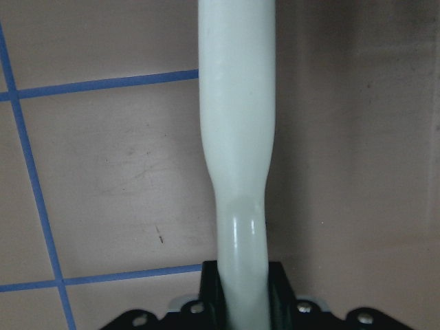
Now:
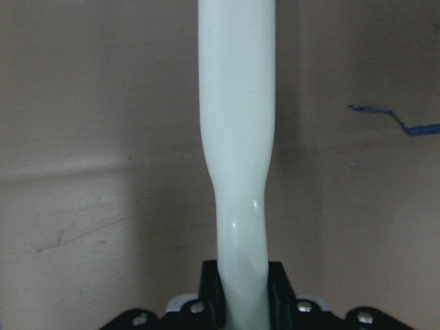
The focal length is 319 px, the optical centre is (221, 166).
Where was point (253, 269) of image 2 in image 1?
moved
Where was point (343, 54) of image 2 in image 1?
out of view
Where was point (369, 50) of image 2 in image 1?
out of view
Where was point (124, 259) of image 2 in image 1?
[380, 118]
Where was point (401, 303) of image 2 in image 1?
out of view
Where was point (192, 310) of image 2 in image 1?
on the gripper
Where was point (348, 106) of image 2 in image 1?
out of view
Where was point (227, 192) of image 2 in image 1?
moved
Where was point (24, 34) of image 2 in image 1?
out of view
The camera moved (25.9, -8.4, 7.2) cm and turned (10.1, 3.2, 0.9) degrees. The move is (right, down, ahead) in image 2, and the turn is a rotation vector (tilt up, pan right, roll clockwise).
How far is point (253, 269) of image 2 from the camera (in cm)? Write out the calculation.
In image 1: it moved, so can't triangulate
Estimated depth ≈ 14.1 cm
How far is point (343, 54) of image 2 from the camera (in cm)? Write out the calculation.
In image 1: out of view, so can't triangulate
Estimated depth ≈ 32.1 cm
